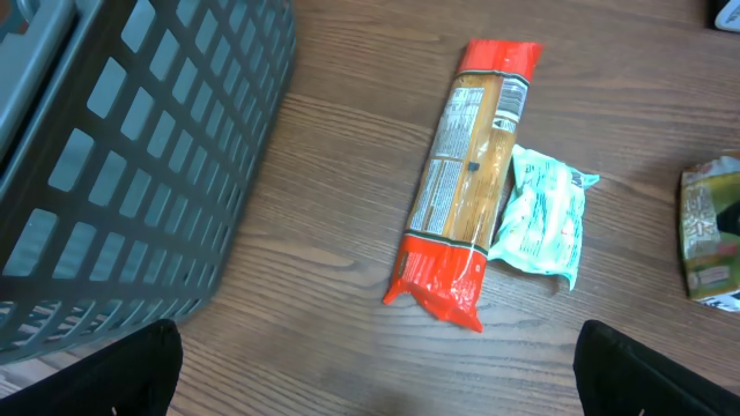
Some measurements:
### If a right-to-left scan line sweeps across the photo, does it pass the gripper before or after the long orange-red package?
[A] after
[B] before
A

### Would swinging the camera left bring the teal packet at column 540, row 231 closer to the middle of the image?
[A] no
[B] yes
A

